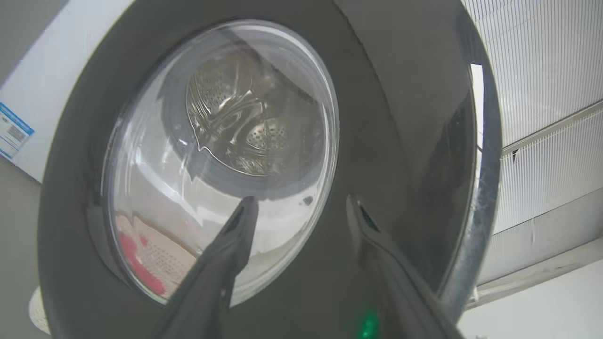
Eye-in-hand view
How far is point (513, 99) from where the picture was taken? 1.40 m
